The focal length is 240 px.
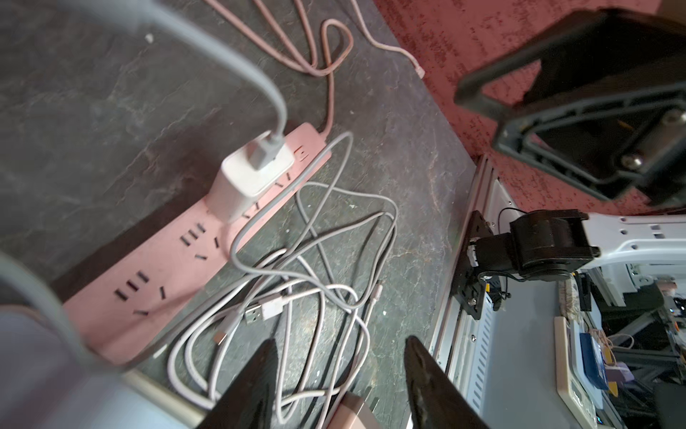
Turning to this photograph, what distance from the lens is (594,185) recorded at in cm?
13.1

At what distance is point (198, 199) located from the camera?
0.202 meters

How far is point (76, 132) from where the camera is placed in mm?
167

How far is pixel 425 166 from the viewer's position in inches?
17.24

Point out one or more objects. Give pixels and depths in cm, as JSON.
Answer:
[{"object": "pink power strip", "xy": [167, 281], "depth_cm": 15.3}]

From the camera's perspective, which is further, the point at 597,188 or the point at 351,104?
the point at 351,104

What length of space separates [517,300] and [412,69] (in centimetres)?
50.3

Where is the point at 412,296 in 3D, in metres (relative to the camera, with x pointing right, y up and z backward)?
(0.097, -0.104, -0.322)

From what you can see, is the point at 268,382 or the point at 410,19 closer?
the point at 268,382

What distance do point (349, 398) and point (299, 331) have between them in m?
0.071

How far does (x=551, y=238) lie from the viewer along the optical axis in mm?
329

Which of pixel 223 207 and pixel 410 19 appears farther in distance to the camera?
pixel 410 19

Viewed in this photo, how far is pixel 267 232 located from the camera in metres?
0.230

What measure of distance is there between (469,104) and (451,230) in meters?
0.314

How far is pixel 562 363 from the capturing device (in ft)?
1.673

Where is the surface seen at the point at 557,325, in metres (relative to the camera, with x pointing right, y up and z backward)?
(0.516, -0.249, -0.570)

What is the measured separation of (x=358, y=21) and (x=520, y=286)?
0.594 m

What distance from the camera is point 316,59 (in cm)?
33.0
